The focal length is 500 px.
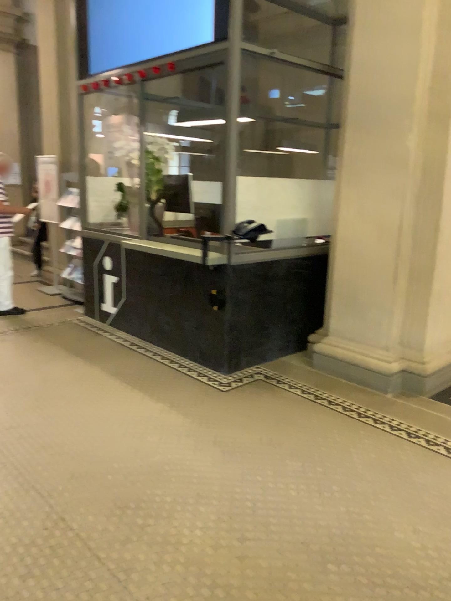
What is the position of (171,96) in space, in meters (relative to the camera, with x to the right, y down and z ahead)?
(-0.50, -1.84, 4.53)

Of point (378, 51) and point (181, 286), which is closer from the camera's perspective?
point (378, 51)

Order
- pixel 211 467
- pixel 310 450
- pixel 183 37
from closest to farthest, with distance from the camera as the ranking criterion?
pixel 211 467
pixel 310 450
pixel 183 37

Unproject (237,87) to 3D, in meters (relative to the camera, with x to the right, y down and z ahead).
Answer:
(0.08, -1.53, 3.60)

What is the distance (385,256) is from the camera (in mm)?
3709

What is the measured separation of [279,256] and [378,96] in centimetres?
143

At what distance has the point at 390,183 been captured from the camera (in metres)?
3.61

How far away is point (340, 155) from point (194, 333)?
188cm

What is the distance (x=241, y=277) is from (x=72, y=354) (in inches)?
65.5

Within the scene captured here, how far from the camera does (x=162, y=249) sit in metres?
4.13

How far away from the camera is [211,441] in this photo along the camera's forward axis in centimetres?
300

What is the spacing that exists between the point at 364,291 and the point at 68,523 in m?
2.65

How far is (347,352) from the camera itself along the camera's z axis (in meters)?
3.97

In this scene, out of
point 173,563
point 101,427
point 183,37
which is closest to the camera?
point 173,563

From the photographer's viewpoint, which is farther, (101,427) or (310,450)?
(101,427)

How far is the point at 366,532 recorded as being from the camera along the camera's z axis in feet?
7.36

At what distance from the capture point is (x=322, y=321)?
4719 mm

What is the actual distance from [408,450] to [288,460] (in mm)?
730

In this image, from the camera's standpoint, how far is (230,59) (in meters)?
3.55

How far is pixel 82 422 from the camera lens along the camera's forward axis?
10.4 feet

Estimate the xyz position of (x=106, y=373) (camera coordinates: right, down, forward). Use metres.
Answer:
(-0.97, 0.60, 4.00)

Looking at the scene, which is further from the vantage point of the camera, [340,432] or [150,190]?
[150,190]

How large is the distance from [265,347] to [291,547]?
2307 mm
